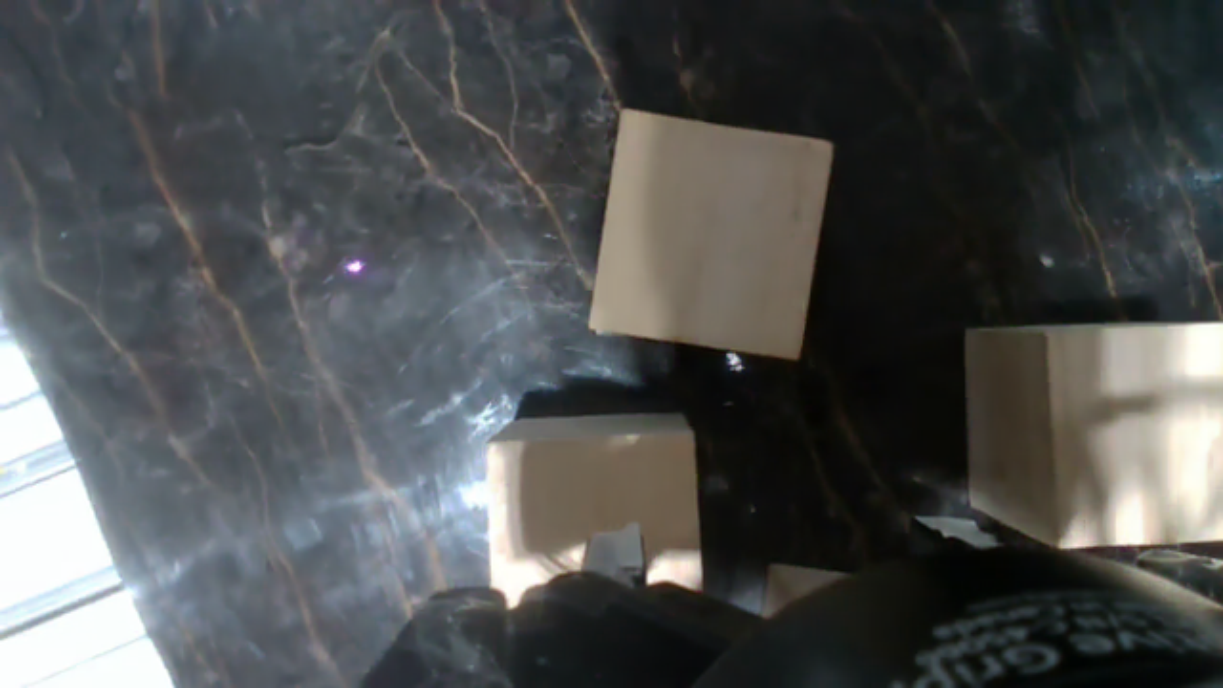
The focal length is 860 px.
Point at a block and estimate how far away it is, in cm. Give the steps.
Pixel: (719, 188)
Edge pixels: (694, 342), (727, 127)
Size in the image = √((727 − 694)² + (342 − 127)²) = 218 px
Real size ≈ 5.9 cm
Depth = focal length × real size / size in the image = 860 × 5.9 / 218 = 23.3 cm
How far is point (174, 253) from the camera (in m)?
0.287
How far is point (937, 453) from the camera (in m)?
0.295
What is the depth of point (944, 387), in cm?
29.4
